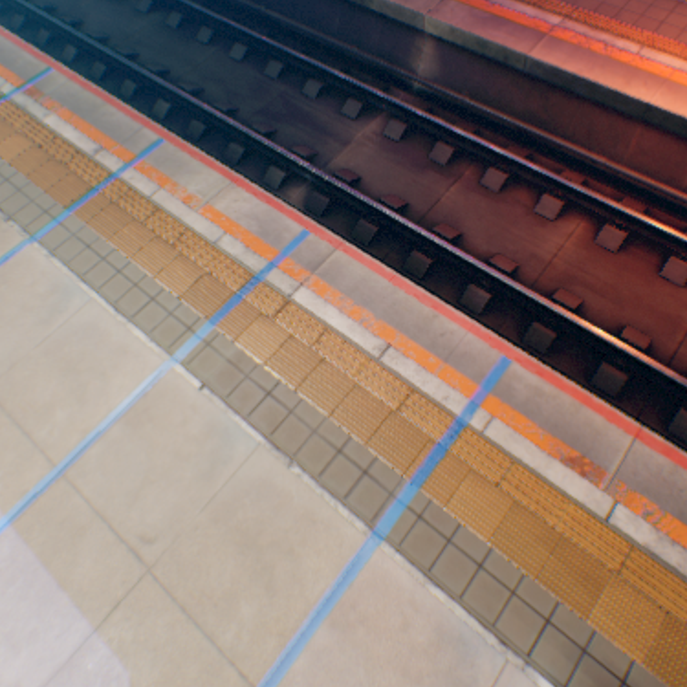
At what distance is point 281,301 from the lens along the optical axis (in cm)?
719

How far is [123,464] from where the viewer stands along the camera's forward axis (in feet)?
21.4

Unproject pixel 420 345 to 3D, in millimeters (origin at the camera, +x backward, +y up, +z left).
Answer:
(-6722, 10, -890)

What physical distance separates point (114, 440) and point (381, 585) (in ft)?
10.5

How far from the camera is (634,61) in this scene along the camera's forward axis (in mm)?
8350

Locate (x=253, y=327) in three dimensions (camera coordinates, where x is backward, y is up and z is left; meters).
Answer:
(-7.08, 0.23, 1.06)

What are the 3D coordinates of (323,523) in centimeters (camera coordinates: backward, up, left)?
(-599, -170, 18)

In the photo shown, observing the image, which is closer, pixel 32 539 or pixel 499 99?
pixel 32 539

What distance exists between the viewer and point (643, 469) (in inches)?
230

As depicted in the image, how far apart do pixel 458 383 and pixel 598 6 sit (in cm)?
724

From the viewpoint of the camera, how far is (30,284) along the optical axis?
25.4ft

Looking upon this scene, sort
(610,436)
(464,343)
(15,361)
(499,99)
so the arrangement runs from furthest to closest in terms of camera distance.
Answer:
(499,99) → (15,361) → (464,343) → (610,436)

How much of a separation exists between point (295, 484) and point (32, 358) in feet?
11.9

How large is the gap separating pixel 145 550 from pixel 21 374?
2694mm

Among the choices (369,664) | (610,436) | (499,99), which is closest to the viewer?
(369,664)

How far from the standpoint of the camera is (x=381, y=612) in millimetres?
5592

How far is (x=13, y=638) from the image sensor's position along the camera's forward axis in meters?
5.92

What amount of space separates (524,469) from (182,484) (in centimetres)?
347

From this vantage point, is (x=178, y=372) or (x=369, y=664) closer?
(x=369, y=664)

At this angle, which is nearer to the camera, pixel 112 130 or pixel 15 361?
pixel 15 361

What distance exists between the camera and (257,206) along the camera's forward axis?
7.94 m

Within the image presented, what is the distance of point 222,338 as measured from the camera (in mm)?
7074

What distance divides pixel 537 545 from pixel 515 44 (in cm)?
746
